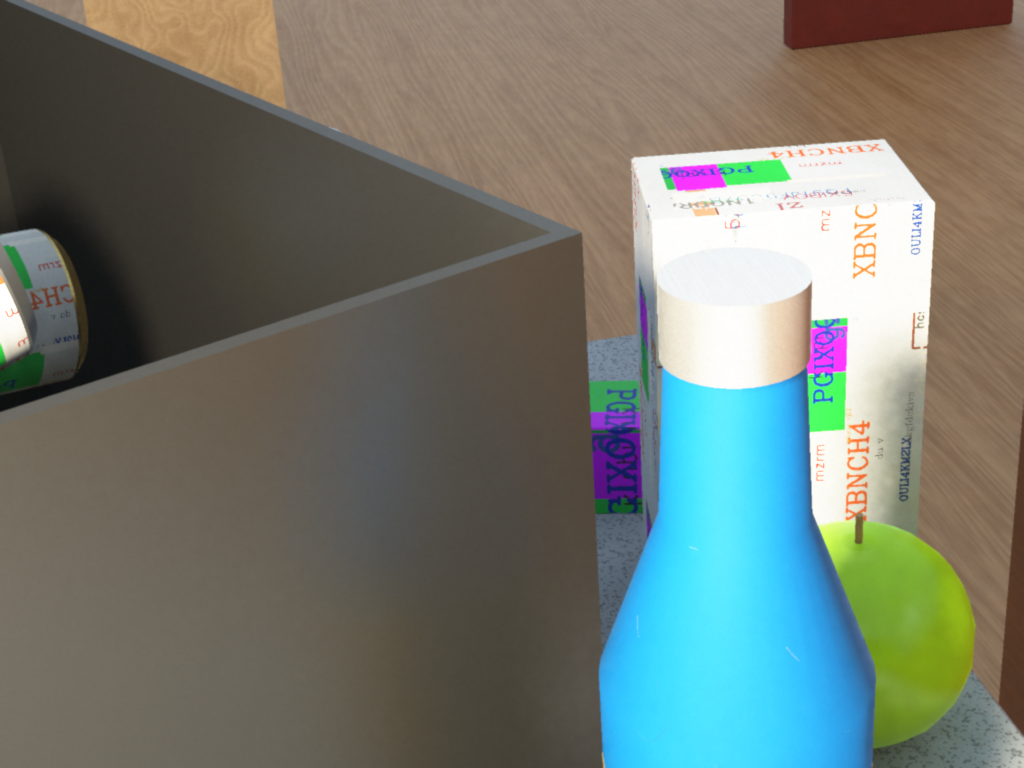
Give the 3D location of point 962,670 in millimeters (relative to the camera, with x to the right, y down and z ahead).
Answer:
(142, 91, 523)

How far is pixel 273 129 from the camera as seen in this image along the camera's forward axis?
1.571 ft

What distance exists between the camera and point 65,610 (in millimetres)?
328

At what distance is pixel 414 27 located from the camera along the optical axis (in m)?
4.06

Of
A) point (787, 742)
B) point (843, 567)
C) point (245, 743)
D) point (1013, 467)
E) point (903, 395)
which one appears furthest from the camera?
point (1013, 467)

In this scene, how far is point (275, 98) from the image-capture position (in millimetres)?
2077

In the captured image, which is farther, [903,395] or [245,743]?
[903,395]

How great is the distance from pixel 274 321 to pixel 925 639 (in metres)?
0.23

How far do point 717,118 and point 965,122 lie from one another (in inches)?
18.54

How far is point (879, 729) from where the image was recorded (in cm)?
51.8

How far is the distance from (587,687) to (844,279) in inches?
7.09

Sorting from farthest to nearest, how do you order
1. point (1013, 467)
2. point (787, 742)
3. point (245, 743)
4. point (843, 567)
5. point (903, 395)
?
1. point (1013, 467)
2. point (903, 395)
3. point (843, 567)
4. point (245, 743)
5. point (787, 742)

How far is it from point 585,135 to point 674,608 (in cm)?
291.9

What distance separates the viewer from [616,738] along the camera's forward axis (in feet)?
1.17

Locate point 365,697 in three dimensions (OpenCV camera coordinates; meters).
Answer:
(-0.034, 0.073, 0.384)

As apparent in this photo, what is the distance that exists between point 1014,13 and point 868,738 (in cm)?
374.7

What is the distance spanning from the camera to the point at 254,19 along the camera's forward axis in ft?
6.66

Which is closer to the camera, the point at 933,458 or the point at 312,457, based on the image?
the point at 312,457

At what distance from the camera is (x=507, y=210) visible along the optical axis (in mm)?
392

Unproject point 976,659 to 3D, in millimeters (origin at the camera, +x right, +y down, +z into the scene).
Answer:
(459, 272, 1634)

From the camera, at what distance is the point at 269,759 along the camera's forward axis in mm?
373

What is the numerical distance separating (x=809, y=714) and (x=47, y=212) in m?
0.44
